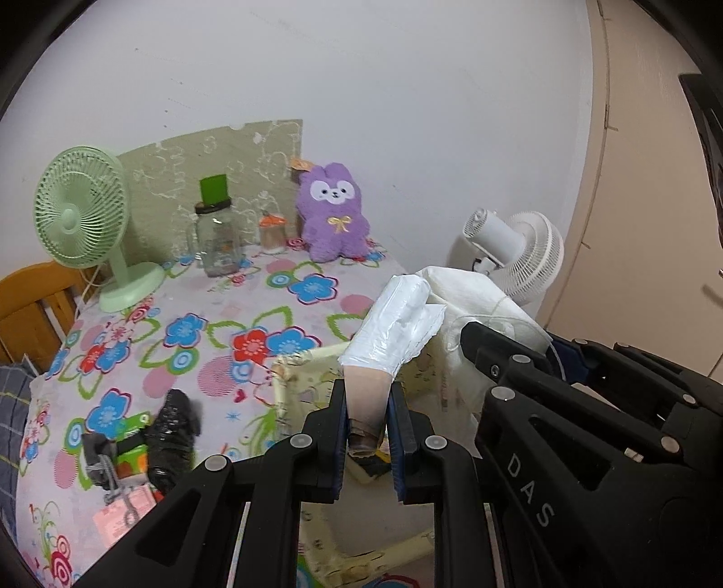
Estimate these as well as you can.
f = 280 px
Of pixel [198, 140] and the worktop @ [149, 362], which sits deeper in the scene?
Pixel [198, 140] is farther.
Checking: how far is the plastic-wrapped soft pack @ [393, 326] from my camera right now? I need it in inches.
Its depth is about 4.9 in.
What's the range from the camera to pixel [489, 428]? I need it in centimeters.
Its depth is about 6.7 cm.
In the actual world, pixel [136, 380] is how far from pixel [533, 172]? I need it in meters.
Straight line: 1.148 m.
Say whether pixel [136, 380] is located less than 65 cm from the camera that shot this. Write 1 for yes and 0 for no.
1
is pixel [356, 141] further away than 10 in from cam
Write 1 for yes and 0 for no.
1
